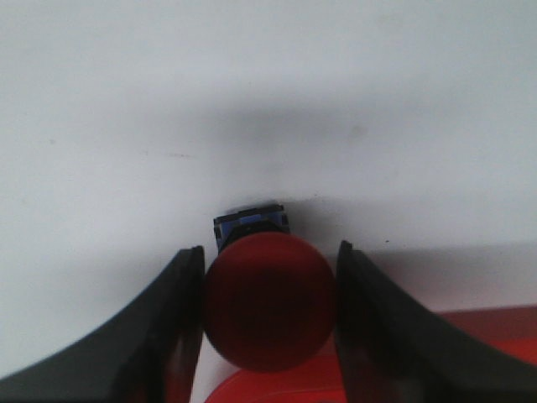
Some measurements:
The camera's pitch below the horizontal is 85°.
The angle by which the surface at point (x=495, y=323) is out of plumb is 18°.
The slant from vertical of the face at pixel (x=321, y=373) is 84°.
